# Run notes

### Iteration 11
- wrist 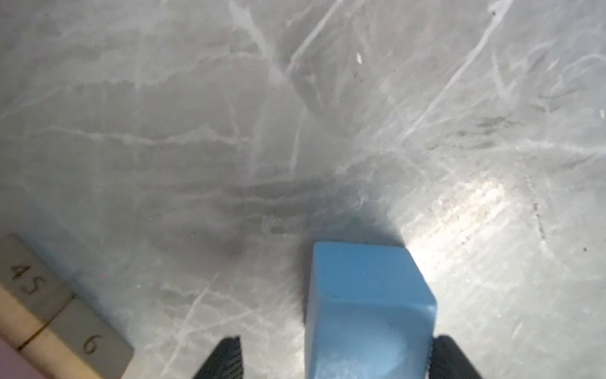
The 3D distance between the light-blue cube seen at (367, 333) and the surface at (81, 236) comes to 3.4 inches.

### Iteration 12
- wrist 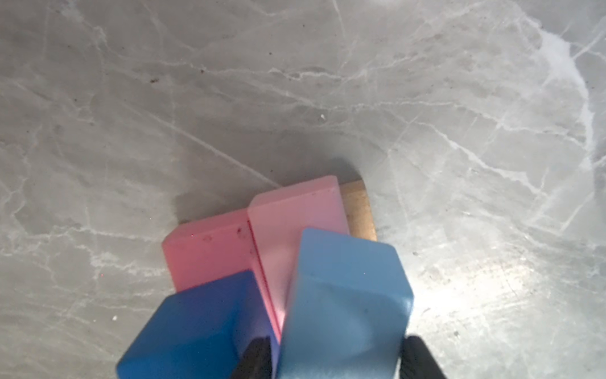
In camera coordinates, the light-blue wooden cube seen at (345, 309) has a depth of 3.7 inches.

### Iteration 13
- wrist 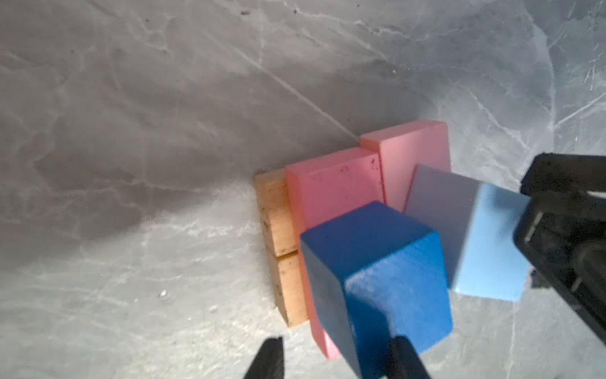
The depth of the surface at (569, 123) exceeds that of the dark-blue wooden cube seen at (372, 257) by 4.0 inches.
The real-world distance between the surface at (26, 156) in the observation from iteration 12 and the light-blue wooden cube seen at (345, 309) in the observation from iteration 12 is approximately 5.4 inches.

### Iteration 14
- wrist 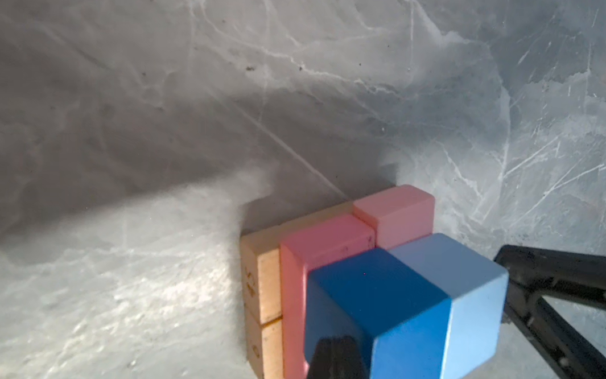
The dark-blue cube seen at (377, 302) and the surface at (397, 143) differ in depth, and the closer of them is the dark-blue cube seen at (377, 302).
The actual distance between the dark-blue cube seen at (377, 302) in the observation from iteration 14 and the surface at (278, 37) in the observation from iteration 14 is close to 3.2 inches.

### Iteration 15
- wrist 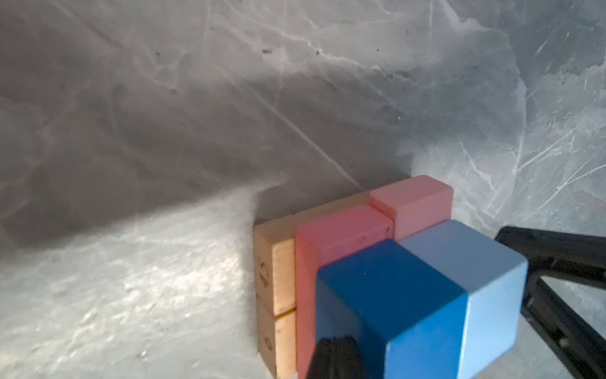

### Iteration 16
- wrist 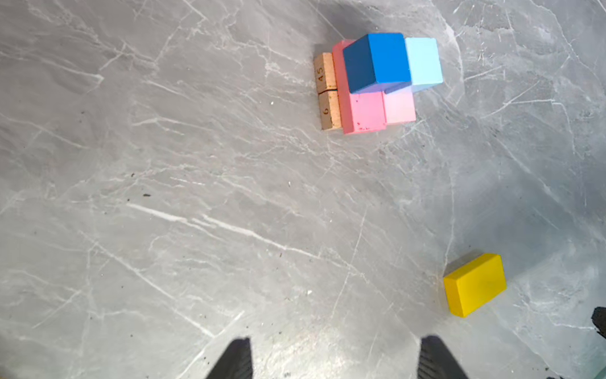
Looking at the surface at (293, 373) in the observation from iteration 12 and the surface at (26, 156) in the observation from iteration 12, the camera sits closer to the surface at (293, 373) in the observation from iteration 12.
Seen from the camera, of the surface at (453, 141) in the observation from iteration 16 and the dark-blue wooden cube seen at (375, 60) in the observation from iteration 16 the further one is the surface at (453, 141) in the observation from iteration 16.
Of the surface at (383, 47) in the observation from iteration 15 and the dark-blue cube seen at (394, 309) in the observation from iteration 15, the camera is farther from the surface at (383, 47) in the observation from iteration 15.
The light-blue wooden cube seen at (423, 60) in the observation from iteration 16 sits 9.6 inches from the camera.
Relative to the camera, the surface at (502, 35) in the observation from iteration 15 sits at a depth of 6.6 inches.
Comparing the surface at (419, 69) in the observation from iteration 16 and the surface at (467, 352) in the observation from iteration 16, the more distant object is the surface at (467, 352) in the observation from iteration 16.
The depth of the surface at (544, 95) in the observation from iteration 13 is 7.3 inches.
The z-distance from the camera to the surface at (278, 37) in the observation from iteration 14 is 4.7 inches.
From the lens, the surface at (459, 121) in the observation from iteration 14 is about 7.1 inches away.
